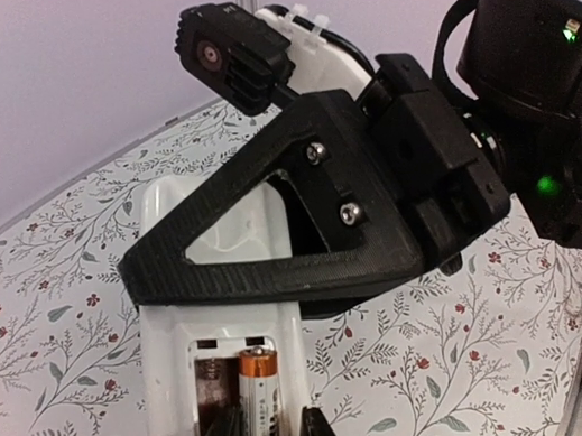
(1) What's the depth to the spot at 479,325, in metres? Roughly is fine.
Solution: The depth is 0.36 metres.
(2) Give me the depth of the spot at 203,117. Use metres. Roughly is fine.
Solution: Close to 0.67 metres.
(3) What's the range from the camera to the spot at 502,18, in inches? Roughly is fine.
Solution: The spot at 502,18 sits about 5 inches away.
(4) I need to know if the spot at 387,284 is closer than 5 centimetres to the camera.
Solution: No.
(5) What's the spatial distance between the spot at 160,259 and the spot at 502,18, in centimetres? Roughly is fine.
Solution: The distance is about 16 centimetres.
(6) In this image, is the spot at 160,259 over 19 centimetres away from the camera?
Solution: No.
